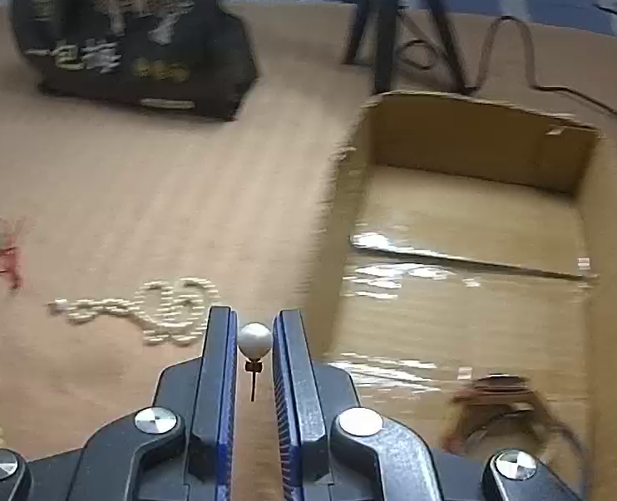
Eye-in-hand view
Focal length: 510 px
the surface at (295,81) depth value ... 442 millimeters
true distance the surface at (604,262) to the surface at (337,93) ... 262 millimeters
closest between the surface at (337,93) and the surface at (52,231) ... the surface at (52,231)
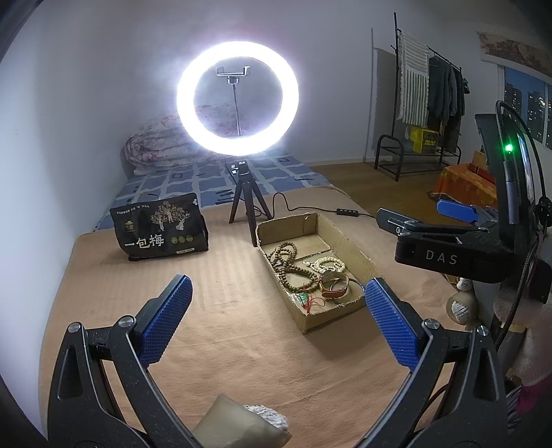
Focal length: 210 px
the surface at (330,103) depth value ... 1737 millimeters
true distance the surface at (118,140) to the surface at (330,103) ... 1746 millimeters
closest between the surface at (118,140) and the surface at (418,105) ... the surface at (118,140)
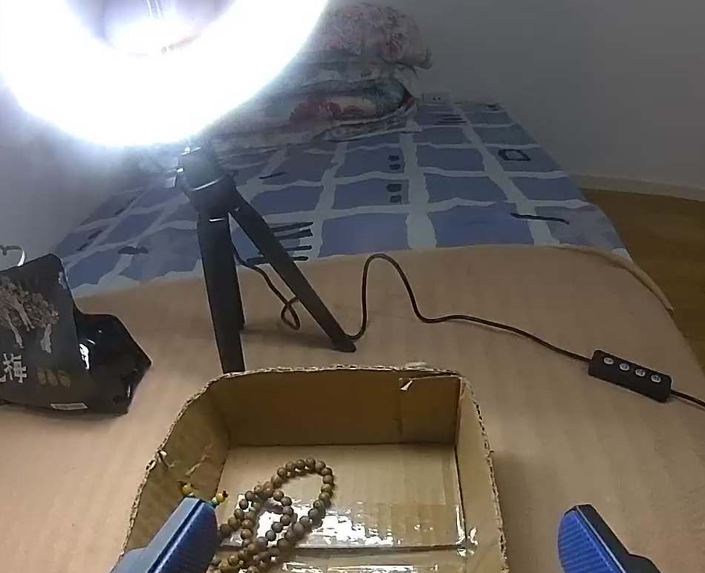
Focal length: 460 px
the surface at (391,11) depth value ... 896 millimeters
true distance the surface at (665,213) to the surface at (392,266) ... 1366 millimeters
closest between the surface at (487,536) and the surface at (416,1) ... the surface at (487,536)
